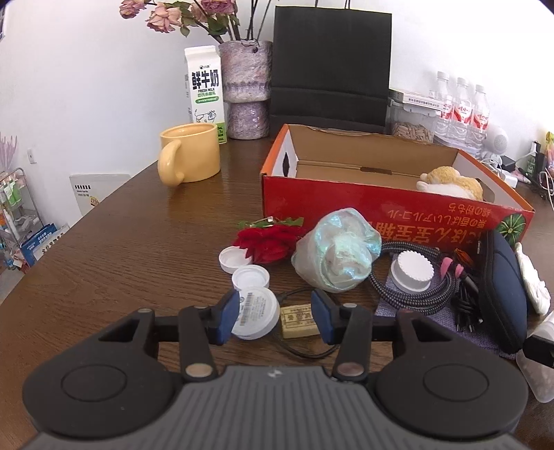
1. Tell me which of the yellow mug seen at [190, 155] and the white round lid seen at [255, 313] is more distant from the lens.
the yellow mug
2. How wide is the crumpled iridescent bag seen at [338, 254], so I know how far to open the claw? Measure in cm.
6.4 cm
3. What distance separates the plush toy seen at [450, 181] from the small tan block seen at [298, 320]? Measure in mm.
281 mm
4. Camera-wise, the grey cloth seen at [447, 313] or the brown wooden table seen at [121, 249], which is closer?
the grey cloth
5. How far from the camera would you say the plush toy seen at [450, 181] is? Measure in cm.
28.8 cm
